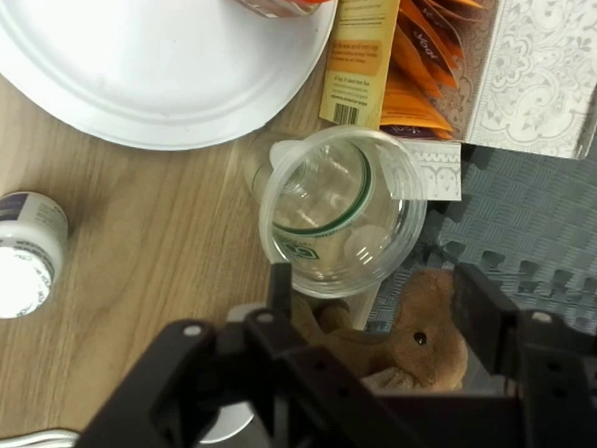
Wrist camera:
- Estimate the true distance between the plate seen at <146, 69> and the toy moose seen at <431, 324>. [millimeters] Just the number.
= 230
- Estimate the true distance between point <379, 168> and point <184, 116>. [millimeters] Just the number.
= 128
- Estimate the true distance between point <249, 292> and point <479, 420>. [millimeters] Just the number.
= 298
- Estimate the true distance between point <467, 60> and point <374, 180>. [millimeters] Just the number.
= 93
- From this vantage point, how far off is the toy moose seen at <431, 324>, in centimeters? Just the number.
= 25.6
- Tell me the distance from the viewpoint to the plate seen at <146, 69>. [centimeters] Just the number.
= 28.4
